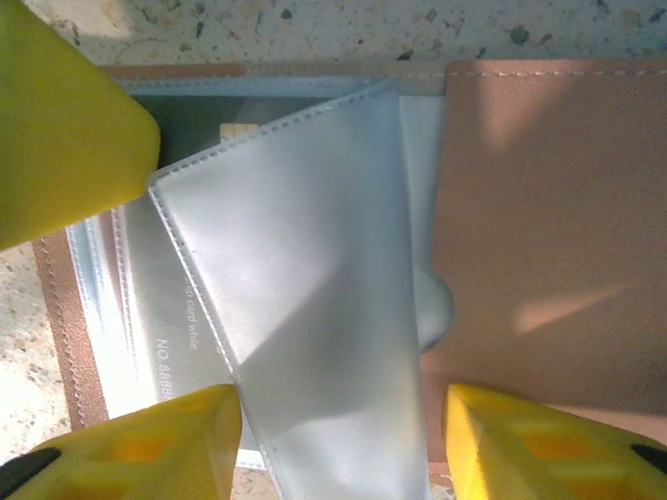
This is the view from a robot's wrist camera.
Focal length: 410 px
Ranking pixel (245,113) and the silver-grey credit card at (156,339) by depth, the farther comes out as the silver-grey credit card at (156,339).
In the real scene, the holder at (553,209) and the silver-grey credit card at (156,339) are separated by 105 mm, point to point.
From the lens, the holder at (553,209) is about 86 mm away.
distance from pixel (175,201) to pixel (197,185) is roughly 5 mm
From pixel (71,263) to pixel (533,146) it is 119 mm.
The depth at pixel (533,146) is 84 mm.
Pixel (450,91) lies at roughly 84 mm from the camera.
